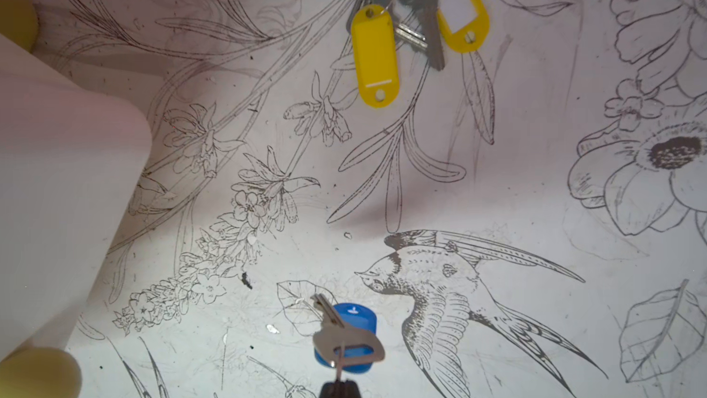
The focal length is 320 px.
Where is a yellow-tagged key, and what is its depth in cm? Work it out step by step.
Pixel: (372, 22)
Endpoints: (354, 58), (396, 53)
Span in the image = √((396 - 354)² + (58 - 53)²) = 42 px
Physical span ≈ 2.2 cm
Depth = focal length · physical span / span in the image = 320 · 2.2 / 42 = 16.8 cm
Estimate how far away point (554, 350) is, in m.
0.185
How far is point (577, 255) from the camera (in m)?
0.176
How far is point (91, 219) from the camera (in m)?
0.116
